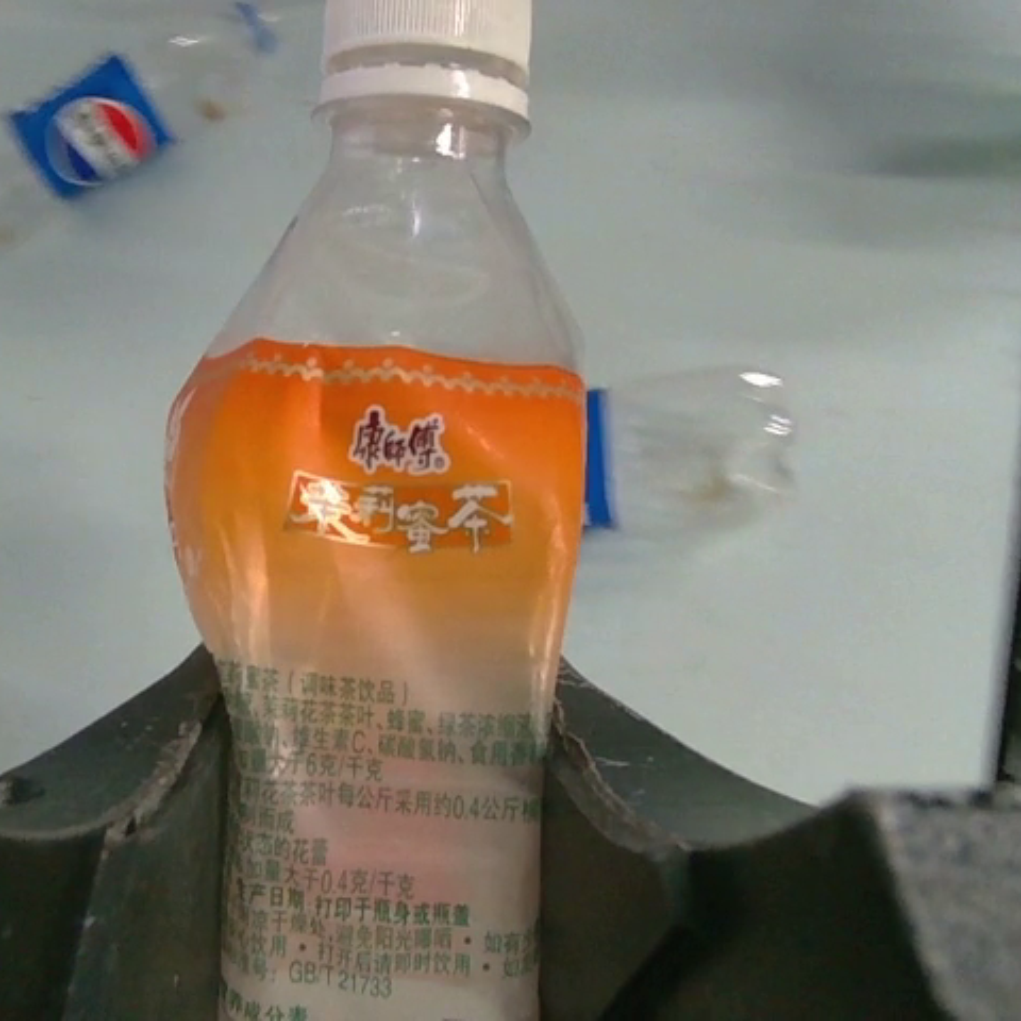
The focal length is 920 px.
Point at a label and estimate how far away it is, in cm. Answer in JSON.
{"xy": [90, 132], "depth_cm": 51.4}
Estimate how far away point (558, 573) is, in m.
0.10
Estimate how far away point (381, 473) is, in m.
0.09
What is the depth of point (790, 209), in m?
0.43
